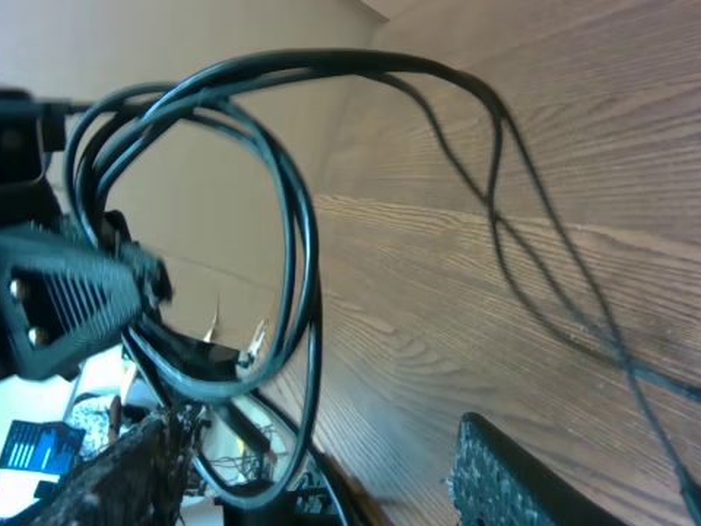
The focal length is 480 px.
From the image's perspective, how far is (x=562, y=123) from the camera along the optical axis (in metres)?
0.476

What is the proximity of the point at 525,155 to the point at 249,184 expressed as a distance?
0.611 metres

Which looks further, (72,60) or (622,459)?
(72,60)

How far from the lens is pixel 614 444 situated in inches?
13.36

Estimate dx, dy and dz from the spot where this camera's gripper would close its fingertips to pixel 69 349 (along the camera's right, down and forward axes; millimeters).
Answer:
(-107, 0, 87)

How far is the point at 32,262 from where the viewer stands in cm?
17.2

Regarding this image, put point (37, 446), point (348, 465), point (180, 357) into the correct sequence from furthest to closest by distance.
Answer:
point (37, 446), point (348, 465), point (180, 357)

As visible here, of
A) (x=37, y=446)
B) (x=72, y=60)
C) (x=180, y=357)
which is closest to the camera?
(x=180, y=357)

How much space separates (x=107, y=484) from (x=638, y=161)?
1.440ft

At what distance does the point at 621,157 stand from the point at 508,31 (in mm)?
281

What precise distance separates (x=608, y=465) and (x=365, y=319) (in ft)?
1.238

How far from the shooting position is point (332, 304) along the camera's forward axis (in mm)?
782

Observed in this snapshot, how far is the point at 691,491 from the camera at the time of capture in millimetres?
294

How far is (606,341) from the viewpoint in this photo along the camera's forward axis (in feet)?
1.207

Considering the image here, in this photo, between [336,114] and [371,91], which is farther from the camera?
[336,114]

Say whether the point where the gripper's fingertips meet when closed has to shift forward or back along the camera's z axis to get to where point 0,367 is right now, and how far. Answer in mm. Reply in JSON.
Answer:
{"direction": "forward", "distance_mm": 101}

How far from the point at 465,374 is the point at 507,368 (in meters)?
0.053

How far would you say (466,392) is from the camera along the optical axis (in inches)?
18.60

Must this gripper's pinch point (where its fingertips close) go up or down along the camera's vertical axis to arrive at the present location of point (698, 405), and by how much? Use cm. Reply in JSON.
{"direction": "down", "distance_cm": 5.5}

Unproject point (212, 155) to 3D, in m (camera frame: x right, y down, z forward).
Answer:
(-0.277, -0.215, 0.935)

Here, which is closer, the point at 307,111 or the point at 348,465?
the point at 348,465

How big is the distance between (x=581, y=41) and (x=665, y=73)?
4.56 inches

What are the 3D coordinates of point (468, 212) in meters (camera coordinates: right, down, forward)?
(0.136, -0.059, 0.558)

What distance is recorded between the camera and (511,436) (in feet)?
1.348

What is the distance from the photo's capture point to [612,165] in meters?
0.412

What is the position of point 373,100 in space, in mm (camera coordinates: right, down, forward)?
(42, -311, 907)

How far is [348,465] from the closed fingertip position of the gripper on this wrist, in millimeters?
550
